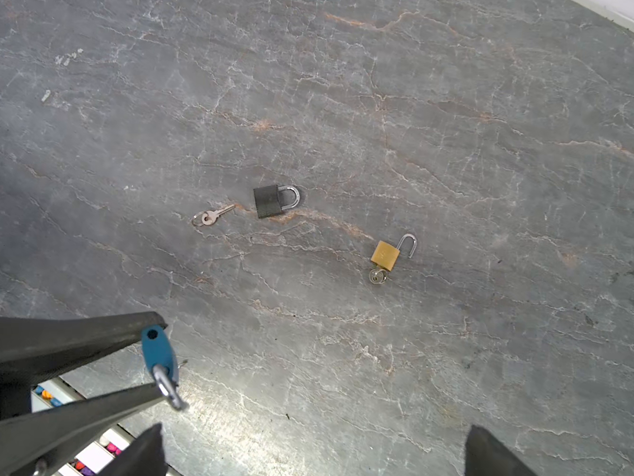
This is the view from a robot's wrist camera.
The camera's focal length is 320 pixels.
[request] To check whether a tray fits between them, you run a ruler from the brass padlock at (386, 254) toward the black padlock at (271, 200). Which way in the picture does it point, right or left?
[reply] left
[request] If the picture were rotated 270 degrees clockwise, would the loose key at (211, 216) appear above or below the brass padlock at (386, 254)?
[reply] below
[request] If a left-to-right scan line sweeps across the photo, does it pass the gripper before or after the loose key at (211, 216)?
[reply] after
